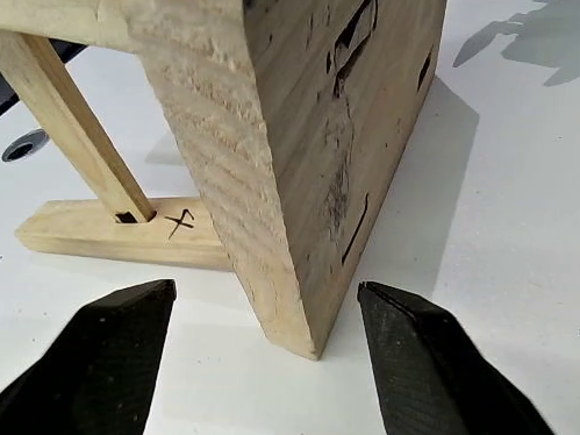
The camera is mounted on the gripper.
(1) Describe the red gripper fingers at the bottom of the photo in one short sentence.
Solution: The gripper fingers are black, not red.
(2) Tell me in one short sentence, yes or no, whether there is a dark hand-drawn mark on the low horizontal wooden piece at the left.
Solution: Yes, a dark mark is drawn on that wooden piece.
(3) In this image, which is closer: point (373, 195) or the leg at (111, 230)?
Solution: Point (373, 195).
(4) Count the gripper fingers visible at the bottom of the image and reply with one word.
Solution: Two
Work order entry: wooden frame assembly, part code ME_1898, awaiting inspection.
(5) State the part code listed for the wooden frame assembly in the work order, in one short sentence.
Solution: The part code listed is ME_1898.
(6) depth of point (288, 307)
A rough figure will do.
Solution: 12 cm.
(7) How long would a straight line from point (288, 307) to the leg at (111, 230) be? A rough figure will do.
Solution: 15 cm.
